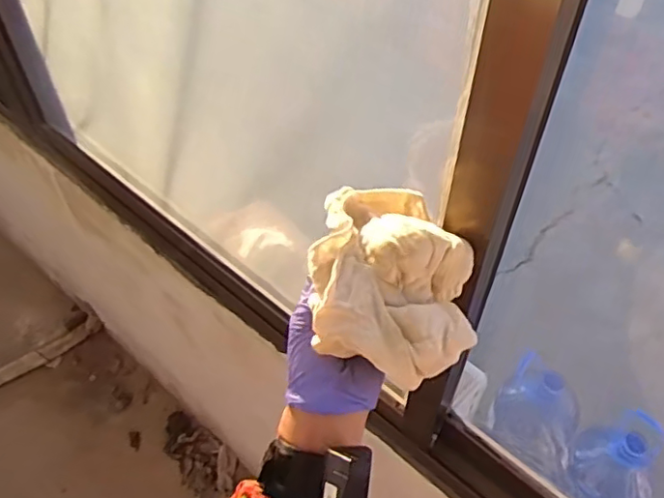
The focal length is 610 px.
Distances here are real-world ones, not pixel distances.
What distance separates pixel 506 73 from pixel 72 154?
0.987m

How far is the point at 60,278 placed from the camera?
6.092ft

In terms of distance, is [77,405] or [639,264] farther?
[639,264]

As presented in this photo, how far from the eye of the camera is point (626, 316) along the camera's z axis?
2.548m

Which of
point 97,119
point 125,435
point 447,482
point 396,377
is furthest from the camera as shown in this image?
point 125,435

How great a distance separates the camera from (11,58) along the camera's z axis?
1.107m

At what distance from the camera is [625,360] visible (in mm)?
2513

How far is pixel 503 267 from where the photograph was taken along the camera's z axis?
2.544 metres

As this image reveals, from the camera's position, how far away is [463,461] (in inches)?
30.45

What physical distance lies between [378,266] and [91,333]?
152.4 centimetres

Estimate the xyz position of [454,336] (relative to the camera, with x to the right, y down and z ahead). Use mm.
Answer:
(93, 66, 453)

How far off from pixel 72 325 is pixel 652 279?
222.1 centimetres

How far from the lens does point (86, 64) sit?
86.7 cm

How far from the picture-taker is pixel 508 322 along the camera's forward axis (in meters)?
2.552

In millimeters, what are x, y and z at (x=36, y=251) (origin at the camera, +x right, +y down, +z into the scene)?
(-827, 12, 1822)

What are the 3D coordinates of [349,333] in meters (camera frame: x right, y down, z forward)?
(0.013, 0.061, 0.437)

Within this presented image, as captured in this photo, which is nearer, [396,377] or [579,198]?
[396,377]

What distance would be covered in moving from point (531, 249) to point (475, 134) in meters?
2.244

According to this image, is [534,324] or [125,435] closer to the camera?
[125,435]

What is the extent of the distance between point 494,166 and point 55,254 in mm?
1628

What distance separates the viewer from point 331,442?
45.1cm

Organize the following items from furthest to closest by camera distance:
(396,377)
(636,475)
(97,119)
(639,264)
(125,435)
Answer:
(639,264), (125,435), (636,475), (97,119), (396,377)

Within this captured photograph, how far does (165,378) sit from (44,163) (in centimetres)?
66.7
